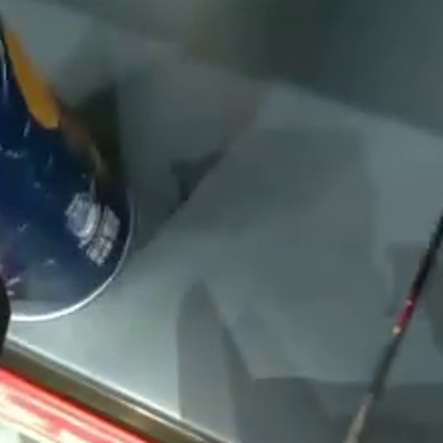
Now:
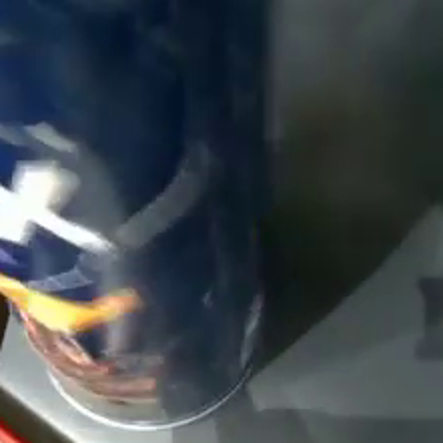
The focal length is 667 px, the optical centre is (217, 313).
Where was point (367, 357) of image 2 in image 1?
[225, 214]
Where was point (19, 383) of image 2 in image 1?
out of view
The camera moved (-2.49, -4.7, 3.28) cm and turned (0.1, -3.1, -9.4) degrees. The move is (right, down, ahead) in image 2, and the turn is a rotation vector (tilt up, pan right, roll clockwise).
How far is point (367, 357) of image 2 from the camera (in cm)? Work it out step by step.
Match in image 1: (225, 214)
Lens distortion: small
Corrected for the turn = (225, 214) rotated by (-0.1, 3.1, 9.4) degrees = (277, 221)
Parallax in y = 221 − 357 = -136 px
Pixels from centre = 221 − 313 = -92 px
Depth = (focal length × move down − pixels from centre × move ahead) / parallax = (667 × (-4.7) − (-92) × 3.28) / (-136) = (-3134.9 − (-301.76)) / (-136) = -2833.14 / (-136) = 20.8 cm
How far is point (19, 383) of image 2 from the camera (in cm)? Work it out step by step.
Match in image 1: out of view, so can't triangulate
Estimated depth ≈ 21.7 cm
